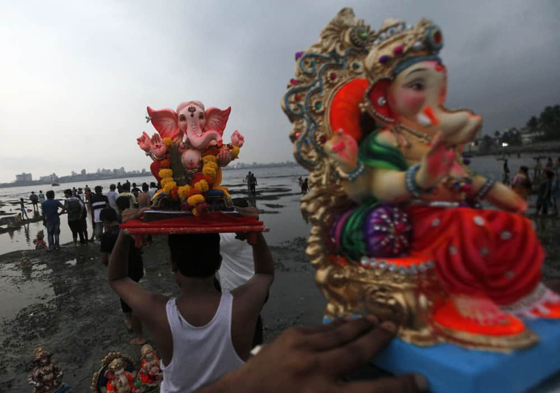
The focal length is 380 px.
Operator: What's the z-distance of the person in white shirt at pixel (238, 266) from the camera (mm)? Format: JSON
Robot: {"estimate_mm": 1607}
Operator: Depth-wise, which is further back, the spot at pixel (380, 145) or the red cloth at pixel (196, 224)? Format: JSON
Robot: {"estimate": "red cloth at pixel (196, 224)"}
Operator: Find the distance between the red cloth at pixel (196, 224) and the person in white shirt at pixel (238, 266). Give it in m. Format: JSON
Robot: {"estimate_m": 0.363}
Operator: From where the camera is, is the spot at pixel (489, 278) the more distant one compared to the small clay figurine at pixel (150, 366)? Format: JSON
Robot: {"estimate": false}
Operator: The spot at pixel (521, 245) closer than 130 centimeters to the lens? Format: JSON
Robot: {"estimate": true}
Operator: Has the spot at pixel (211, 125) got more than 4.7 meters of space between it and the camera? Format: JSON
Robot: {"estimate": false}
